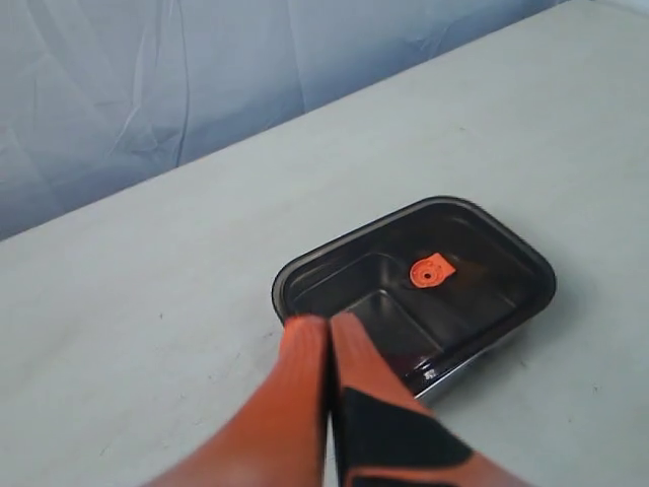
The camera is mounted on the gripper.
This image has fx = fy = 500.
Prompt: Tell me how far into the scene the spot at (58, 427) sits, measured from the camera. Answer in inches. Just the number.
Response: 18

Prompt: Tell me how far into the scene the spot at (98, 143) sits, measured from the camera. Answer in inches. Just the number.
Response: 27

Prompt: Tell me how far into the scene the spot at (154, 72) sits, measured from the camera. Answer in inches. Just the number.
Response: 27

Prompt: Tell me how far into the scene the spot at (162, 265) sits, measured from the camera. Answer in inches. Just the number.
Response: 23

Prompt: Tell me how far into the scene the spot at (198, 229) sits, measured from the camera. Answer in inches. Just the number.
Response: 24

